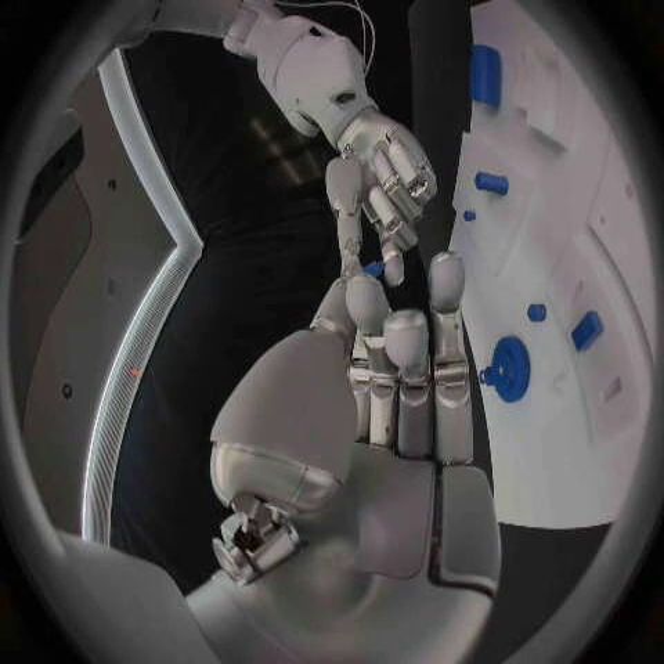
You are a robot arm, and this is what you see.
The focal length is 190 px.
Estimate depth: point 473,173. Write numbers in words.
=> Eighteen centimetres.
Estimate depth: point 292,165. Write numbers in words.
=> Eighty-two centimetres.
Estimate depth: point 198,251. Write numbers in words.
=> One hundred nineteen centimetres.
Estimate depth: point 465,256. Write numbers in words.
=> Twenty-seven centimetres.
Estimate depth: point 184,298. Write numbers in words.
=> One hundred five centimetres.
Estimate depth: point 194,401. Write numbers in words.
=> Seventy-three centimetres.
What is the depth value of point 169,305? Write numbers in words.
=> One hundred one centimetres.
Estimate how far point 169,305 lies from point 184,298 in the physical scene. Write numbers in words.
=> Thirteen centimetres.
